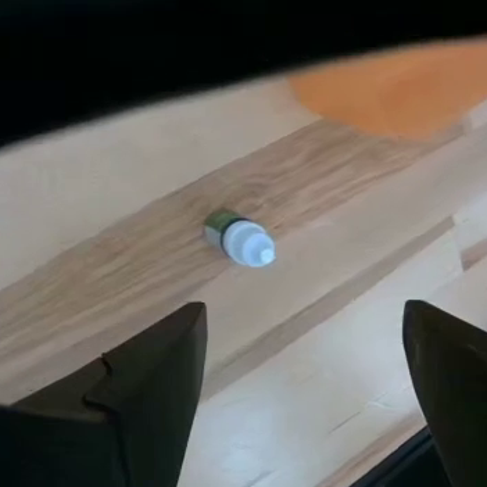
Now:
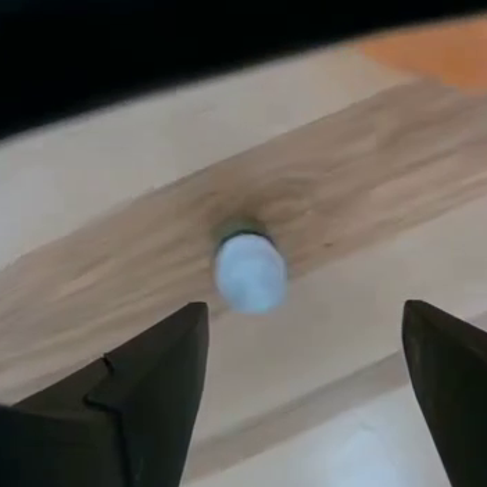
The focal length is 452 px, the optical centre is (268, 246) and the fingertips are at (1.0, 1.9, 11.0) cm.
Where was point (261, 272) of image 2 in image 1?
[264, 241]
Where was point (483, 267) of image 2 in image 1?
[368, 235]
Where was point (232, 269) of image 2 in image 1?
[243, 241]
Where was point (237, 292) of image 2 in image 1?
[251, 255]
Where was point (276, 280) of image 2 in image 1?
[272, 247]
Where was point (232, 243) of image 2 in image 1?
[236, 225]
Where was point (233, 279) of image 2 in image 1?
[246, 247]
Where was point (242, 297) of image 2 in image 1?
[256, 257]
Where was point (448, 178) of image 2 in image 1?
[345, 179]
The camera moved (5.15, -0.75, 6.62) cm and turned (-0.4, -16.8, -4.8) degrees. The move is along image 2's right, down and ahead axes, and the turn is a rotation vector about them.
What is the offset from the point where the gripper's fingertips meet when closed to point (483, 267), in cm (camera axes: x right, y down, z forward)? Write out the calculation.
In image 1: (368, 235)
Lens distortion: small
Corrected for the turn = (368, 235) rotated by (0.4, 16.8, 4.8) degrees = (522, 246)
Disparity in x = 522 - 483 = 39 px
Pixels from centre = 522 - 268 = 254 px
Depth = (focal length · move right - pixels from centre · move ahead) / disparity = (452 · 5.15 - 254 · 6.62) / 39 = (2327.8 - 1681.48) / 39 = 646.32 / 39 = 16.6 cm
Right of the camera = (x - centre x) · depth / focal length = (483 - 268) · 16.6 / 452 = 7.9 cm
Down from the camera = (y - centre y) · depth / focal length = (267 - 246) · 16.6 / 452 = 0.8 cm
From the fingertips = (right, down, depth) - fingertips = (7.9, 0.8, 16.6) - (1.0, 1.9, 11.0) = (6.9, -1.1, 5.6) cm
Would closing now pinch that exact spot? no
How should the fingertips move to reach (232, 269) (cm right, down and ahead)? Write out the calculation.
In image 1: (243, 241)
Lens distortion: small
Corrected for the turn = (243, 241) rotated by (0.4, 16.8, 4.8) degrees = (378, 241)
Disparity in x = 378 - 232 = 146 px
Pixels from centre = 378 - 268 = 110 px
Depth = (focal length · move right - pixels from centre · move ahead) / disparity = (452 · 5.15 - 110 · 6.62) / 146 = (2327.8 - 728.2) / 146 = 1599.6 / 146 = 11.0 cm
Right of the camera = (x - centre x) · depth / focal length = (232 - 268) · 11.0 / 452 = -0.9 cm
Down from the camera = (y - centre y) · depth / focal length = (269 - 246) · 11.0 / 452 = 0.6 cm
From the fingertips = (right, down, depth) - fingertips = (-0.9, 0.6, 11.0) - (1.0, 1.9, 11.0) = (-1.9, -1.3, 0.0) cm
Would closing now pinch that exact spot? maybe
